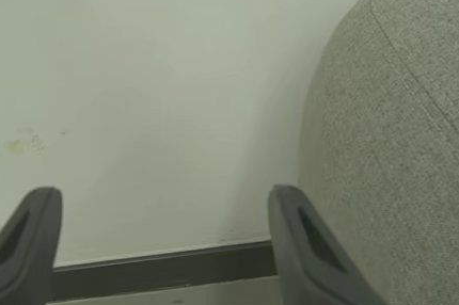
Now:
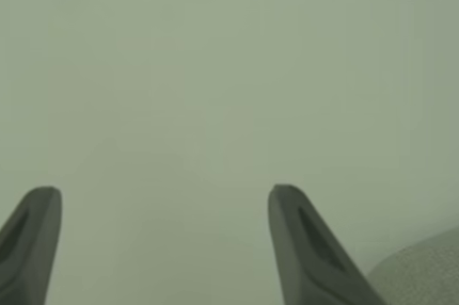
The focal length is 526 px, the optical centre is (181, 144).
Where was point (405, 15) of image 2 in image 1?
out of view
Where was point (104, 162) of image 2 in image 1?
out of view
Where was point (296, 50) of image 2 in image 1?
out of view
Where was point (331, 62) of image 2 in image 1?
out of view
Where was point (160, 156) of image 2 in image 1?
out of view
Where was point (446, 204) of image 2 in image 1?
out of view
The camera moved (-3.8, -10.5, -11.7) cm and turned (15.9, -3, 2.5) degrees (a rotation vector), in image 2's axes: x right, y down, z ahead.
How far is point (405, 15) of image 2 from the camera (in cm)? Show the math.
Match in image 1: out of view, so can't triangulate
Estimated depth ≈ 39.9 cm
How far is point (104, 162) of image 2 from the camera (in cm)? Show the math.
Match in image 1: out of view, so can't triangulate
Estimated depth ≈ 46.3 cm
